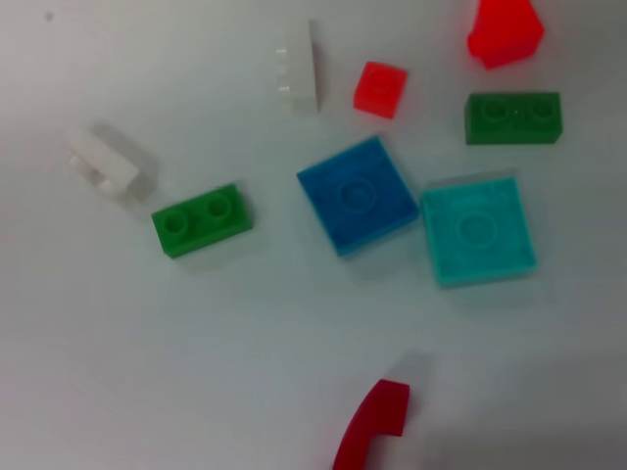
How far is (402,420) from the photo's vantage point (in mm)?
183

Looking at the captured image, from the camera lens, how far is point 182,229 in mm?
203

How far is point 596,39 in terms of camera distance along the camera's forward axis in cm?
22.7

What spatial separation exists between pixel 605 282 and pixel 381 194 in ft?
0.266

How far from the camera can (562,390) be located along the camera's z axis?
0.637 feet

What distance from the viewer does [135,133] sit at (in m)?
0.228

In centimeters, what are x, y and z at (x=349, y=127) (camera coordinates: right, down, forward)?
(1.1, -4.2, 22.3)

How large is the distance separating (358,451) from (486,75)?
0.471ft

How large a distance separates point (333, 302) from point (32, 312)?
0.105 metres

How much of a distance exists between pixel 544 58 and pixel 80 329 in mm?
196

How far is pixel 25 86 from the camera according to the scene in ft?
0.773

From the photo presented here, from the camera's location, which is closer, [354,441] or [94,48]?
[354,441]

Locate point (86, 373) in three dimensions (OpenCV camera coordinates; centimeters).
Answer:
(-7.9, 4.6, 20.3)

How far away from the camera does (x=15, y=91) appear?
235 millimetres

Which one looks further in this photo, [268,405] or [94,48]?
[94,48]

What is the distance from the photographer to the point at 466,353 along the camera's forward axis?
0.199 metres

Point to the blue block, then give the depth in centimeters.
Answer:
(357, 194), 20.6 centimeters

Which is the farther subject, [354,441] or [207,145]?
[207,145]
